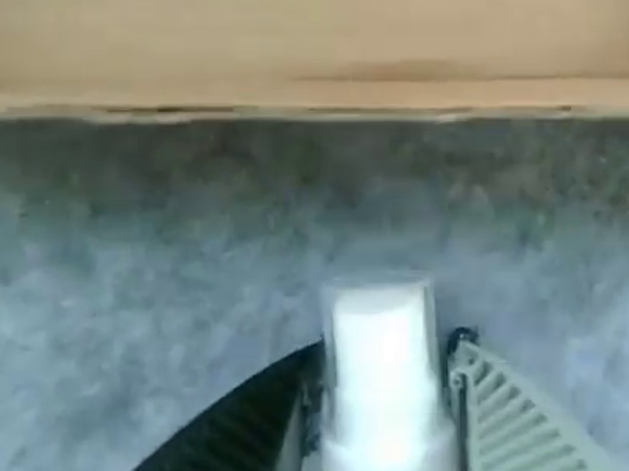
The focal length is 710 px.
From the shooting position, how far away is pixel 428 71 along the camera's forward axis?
0.369 feet

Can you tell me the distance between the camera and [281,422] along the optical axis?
109 mm

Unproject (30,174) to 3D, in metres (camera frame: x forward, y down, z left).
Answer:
(0.122, -0.010, 0.047)

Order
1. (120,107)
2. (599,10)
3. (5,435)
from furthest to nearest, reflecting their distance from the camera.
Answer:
(5,435)
(599,10)
(120,107)

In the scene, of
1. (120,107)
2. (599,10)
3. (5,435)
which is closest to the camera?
(120,107)

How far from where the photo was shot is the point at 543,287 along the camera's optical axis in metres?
0.12

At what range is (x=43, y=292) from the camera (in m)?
0.13

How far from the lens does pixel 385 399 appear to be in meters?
0.11

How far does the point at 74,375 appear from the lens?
130 millimetres

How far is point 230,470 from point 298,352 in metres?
0.03

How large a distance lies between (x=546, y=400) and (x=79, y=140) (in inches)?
3.37

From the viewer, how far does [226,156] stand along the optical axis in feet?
0.39

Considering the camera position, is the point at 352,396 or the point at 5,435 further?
the point at 5,435

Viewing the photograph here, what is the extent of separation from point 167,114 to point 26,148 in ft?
0.17

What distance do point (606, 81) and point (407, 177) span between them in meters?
0.03

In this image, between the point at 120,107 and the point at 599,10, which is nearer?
the point at 120,107

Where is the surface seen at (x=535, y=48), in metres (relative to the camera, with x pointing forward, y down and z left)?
(0.111, -0.029, -0.035)

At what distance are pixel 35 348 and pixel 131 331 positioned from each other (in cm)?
1.8

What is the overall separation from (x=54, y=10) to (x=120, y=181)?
28mm

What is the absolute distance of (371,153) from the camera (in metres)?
0.12

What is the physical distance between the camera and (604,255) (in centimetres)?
11.8

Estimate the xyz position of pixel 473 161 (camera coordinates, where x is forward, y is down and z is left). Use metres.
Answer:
(0.116, -0.012, -0.026)
